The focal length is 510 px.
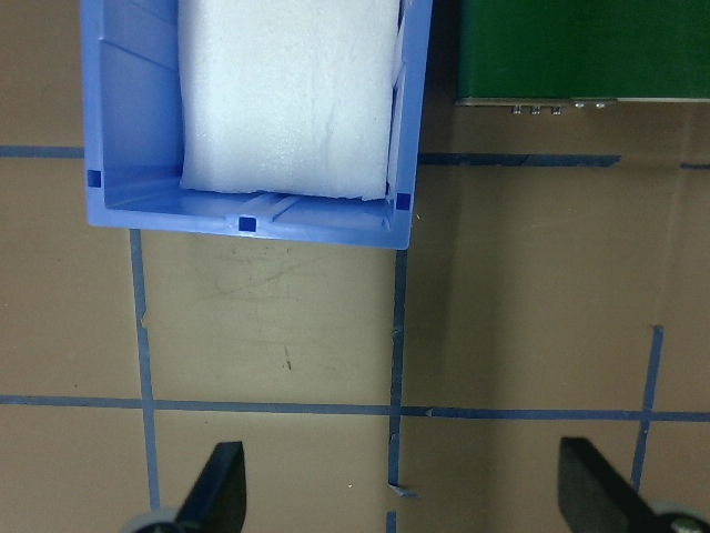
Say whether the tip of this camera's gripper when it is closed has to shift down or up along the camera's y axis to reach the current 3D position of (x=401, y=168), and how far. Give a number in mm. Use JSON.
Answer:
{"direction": "up", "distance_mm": 118}

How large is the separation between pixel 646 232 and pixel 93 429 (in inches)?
21.88

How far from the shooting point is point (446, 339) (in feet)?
1.583

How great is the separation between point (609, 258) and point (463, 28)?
243 millimetres

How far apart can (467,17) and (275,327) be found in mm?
303

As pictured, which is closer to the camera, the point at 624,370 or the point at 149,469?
the point at 624,370

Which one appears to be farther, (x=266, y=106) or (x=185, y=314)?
(x=185, y=314)

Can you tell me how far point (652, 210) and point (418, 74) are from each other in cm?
27.8

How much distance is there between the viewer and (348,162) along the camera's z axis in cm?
41.4

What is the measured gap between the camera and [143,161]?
36.6 cm

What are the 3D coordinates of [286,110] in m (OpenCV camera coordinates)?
(-0.056, -0.125, 0.406)

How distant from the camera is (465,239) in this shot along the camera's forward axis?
461mm

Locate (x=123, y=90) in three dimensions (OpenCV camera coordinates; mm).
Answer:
(-151, -115, 332)

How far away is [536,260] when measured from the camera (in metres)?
0.464

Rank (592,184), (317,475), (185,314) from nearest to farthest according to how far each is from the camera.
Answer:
(592,184), (185,314), (317,475)

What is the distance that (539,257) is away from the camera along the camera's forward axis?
463 mm

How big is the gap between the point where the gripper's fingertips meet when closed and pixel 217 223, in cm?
20.5

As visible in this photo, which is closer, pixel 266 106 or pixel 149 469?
pixel 266 106

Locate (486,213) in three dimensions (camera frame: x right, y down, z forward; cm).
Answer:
(11.4, -4.9, 45.6)

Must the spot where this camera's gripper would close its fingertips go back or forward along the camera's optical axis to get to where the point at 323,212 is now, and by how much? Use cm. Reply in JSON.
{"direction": "forward", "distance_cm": 20.8}

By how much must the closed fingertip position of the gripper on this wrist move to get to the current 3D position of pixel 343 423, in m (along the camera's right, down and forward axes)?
(-0.027, 0.094, 0.343)

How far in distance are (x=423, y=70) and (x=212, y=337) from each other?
31.3 cm

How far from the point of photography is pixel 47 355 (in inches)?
19.45

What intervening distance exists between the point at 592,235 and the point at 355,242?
0.252 meters

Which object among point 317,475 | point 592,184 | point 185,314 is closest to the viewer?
point 592,184

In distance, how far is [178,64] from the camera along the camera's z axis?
403 mm

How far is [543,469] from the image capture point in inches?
20.13
